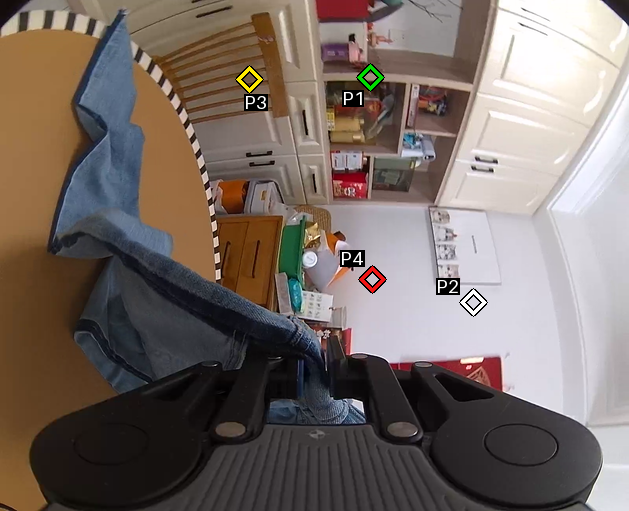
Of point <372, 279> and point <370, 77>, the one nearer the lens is point <370, 77>.
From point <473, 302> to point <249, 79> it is 5.0ft.
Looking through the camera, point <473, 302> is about 4.7ft away.
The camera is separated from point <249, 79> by 3.0ft.
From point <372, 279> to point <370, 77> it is 3.3ft.
